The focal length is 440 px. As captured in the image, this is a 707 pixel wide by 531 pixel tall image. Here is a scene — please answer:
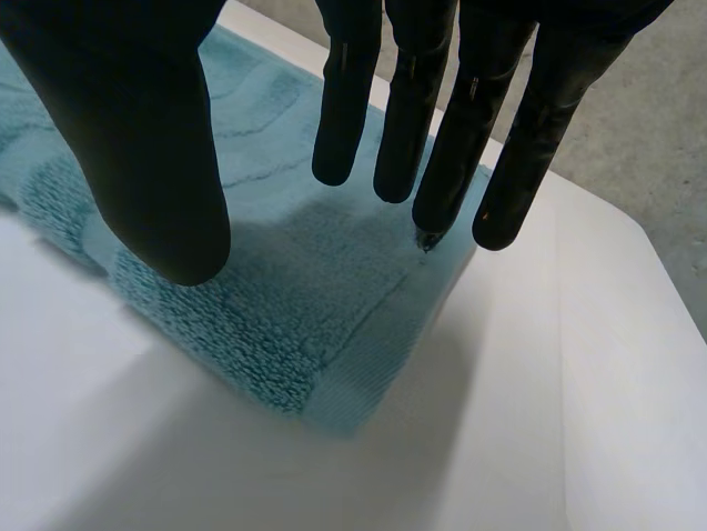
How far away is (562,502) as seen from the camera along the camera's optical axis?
0.177 m

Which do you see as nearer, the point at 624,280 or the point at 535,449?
the point at 535,449

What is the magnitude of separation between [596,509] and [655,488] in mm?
47

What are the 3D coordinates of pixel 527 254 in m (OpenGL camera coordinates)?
(0.130, 0.008, -0.327)

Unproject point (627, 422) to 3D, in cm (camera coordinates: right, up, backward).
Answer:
(14.6, -8.3, -23.2)

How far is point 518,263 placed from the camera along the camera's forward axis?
1.012 feet

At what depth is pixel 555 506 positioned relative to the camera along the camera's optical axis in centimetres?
17.5

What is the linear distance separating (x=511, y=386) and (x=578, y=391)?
50 mm

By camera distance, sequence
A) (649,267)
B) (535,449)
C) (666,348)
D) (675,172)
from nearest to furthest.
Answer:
(535,449), (666,348), (649,267), (675,172)

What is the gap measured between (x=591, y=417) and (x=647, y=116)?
477 millimetres

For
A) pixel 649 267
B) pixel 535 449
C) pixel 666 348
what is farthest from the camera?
pixel 649 267

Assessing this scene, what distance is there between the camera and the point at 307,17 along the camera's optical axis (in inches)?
25.04

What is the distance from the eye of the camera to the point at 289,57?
0.511 m

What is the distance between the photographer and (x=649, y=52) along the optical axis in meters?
0.511

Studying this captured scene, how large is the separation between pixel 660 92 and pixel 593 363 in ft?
1.447

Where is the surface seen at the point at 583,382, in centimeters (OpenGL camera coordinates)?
(12.6, -6.4, -24.0)

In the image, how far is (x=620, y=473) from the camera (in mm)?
204

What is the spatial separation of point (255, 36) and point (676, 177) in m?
0.559

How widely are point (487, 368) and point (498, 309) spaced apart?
5.1cm

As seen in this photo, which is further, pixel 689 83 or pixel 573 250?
pixel 689 83

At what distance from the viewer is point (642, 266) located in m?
0.413

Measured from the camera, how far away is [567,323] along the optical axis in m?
0.277

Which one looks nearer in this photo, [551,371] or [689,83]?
[551,371]
